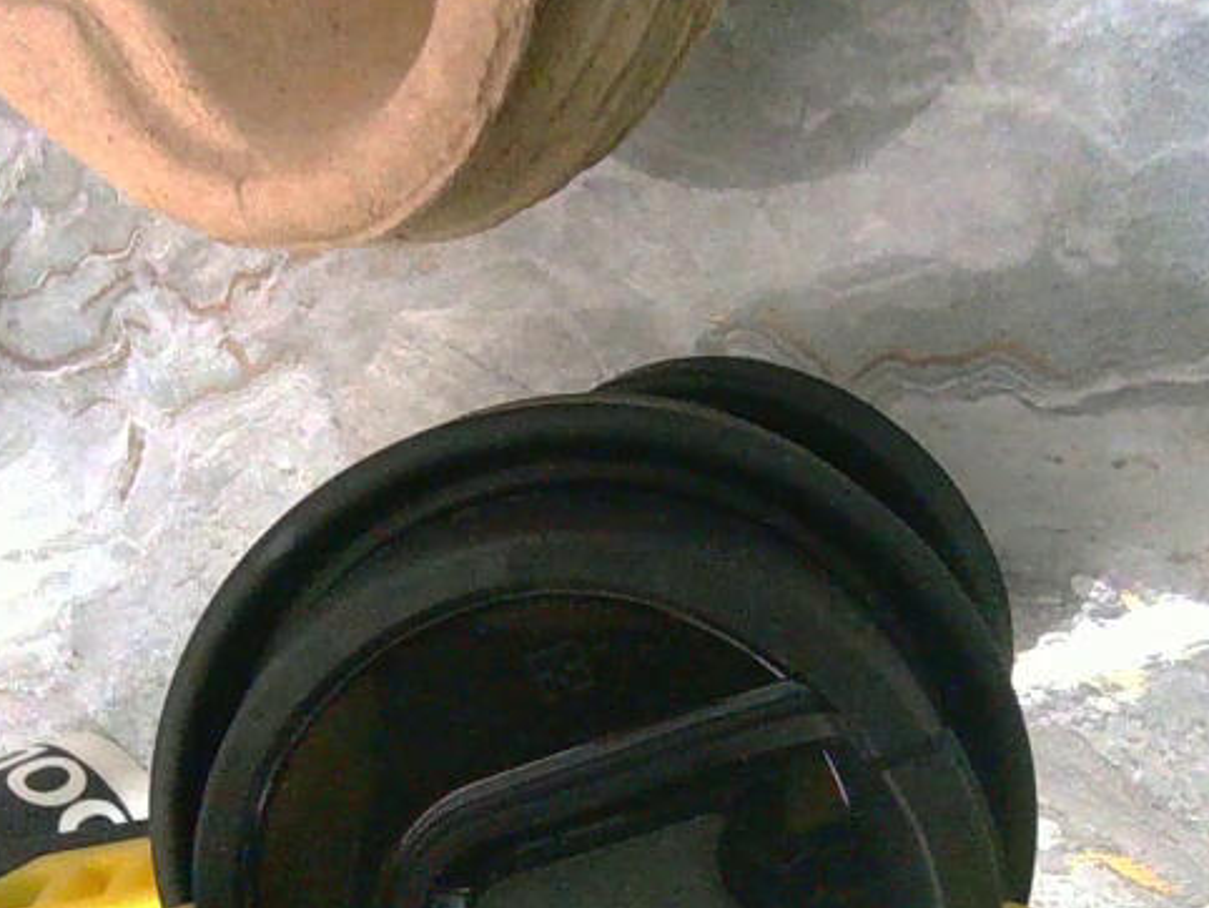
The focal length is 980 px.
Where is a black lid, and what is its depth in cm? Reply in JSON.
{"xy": [605, 864], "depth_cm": 8.4}
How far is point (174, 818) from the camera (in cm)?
9.7
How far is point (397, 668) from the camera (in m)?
0.08
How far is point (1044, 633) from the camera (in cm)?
13.8
